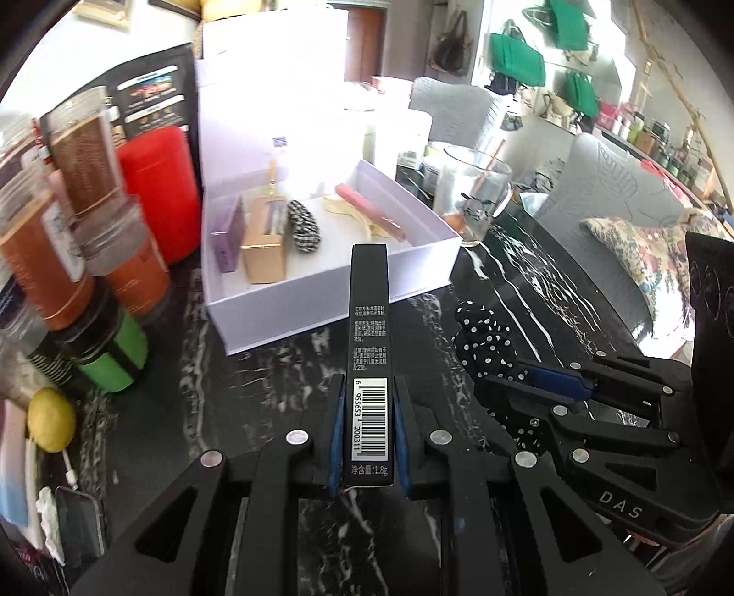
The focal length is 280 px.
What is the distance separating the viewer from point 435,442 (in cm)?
7.5

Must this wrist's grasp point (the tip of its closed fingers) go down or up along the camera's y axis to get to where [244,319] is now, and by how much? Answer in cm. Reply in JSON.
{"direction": "up", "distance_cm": 2.8}

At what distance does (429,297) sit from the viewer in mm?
270

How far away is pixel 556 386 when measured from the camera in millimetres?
120

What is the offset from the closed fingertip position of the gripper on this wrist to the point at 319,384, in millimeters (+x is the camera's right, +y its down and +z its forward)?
(-34, 20, 71)

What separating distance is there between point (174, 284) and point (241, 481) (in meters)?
0.271

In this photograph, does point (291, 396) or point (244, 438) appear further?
point (291, 396)

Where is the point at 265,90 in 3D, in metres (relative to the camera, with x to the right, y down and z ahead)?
(-0.158, -0.348, 0.324)

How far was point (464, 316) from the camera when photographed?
0.152 meters

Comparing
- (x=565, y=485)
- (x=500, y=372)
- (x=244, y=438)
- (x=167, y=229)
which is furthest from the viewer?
(x=167, y=229)

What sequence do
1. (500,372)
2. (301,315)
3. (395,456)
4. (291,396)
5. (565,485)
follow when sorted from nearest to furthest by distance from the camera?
(565,485), (395,456), (500,372), (291,396), (301,315)

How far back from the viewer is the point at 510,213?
0.419 m

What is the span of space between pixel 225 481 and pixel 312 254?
0.258 metres

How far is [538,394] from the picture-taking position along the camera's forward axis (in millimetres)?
107

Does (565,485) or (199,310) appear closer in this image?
(565,485)

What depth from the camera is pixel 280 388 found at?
19.7cm

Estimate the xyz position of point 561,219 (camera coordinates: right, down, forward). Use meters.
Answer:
(0.443, -0.207, 0.501)

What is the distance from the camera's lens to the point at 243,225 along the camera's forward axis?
0.299 metres

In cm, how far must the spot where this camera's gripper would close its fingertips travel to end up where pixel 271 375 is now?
10.3

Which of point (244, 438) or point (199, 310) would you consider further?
point (199, 310)

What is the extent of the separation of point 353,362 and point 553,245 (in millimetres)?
422

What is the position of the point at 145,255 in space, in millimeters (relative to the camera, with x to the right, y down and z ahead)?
(-196, -49, 190)

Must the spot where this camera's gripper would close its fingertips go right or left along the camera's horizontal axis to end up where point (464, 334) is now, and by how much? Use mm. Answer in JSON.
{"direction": "right", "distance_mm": 56}

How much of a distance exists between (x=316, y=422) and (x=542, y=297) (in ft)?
0.997

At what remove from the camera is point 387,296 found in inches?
5.07

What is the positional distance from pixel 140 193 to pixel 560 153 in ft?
7.944

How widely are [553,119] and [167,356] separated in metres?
2.712
